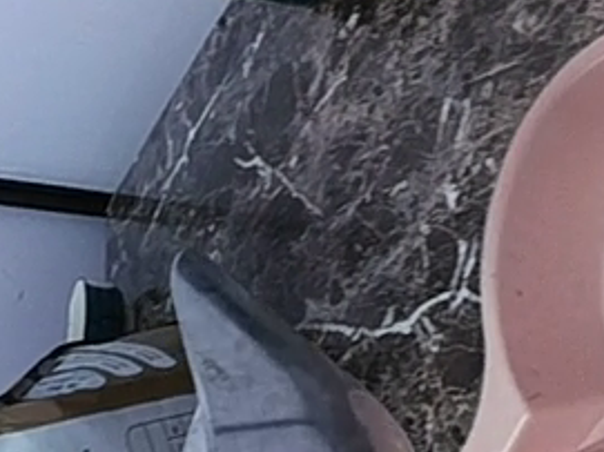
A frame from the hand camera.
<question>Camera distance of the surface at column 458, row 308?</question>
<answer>~346mm</answer>
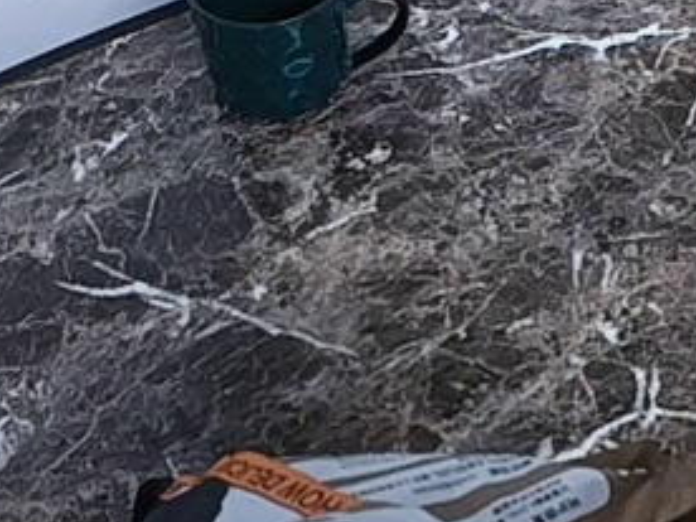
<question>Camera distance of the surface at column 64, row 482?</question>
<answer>~404mm</answer>
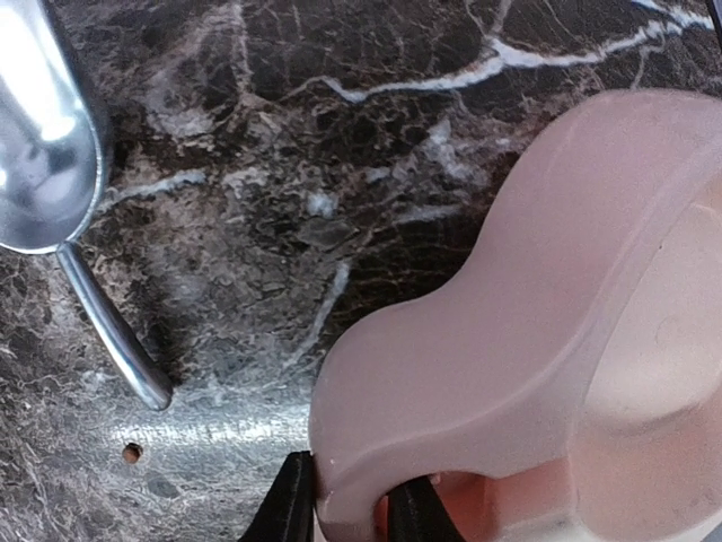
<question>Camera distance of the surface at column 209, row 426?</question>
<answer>~133mm</answer>
